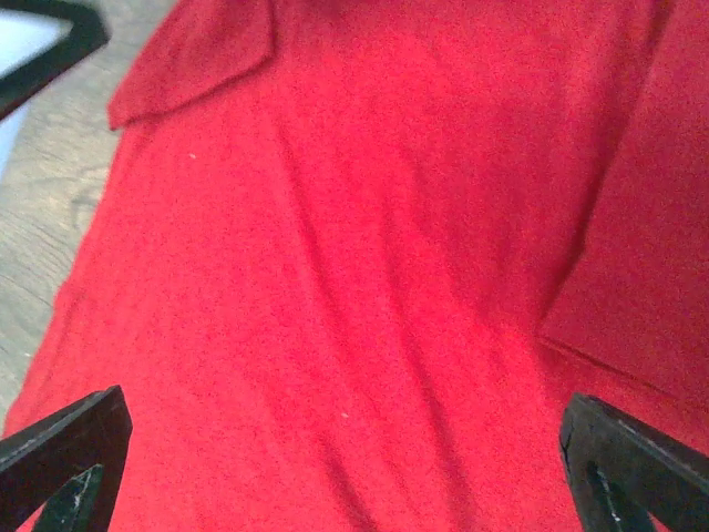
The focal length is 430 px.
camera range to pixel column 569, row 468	9.2 centimetres.
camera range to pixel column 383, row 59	25.2 centimetres.
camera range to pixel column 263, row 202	27.9 centimetres.
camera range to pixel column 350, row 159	24.9 centimetres.
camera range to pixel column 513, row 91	20.6 centimetres.
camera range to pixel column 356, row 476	20.5 centimetres.
